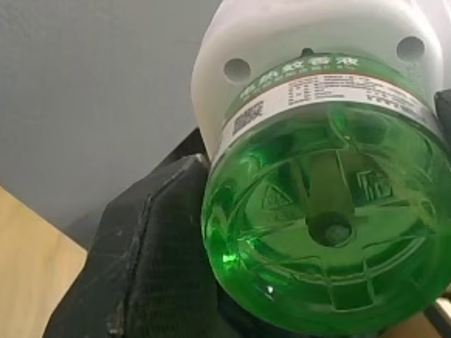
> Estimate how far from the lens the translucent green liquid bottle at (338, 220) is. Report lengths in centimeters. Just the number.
10.0
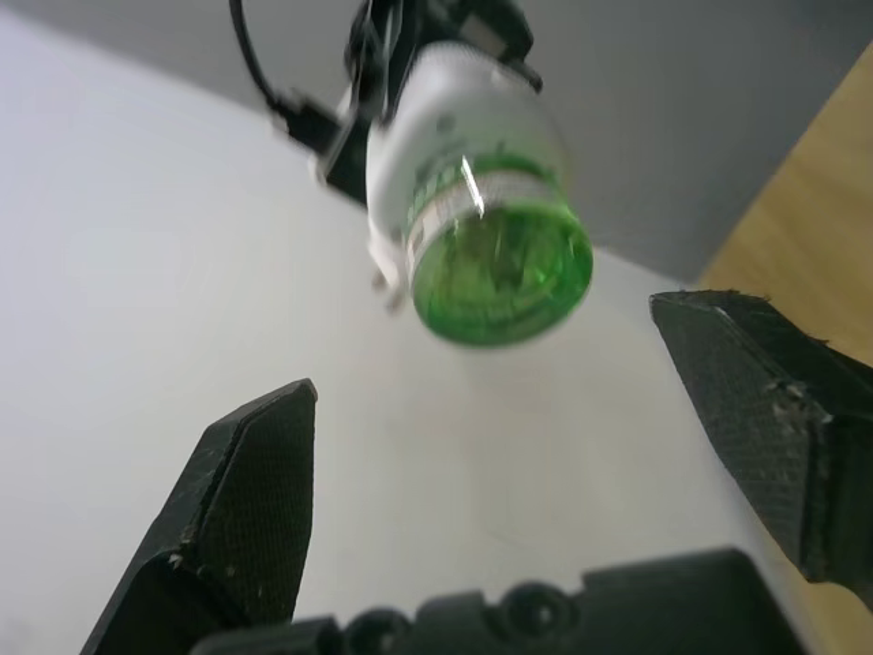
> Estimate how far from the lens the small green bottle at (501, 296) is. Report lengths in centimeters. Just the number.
14.6
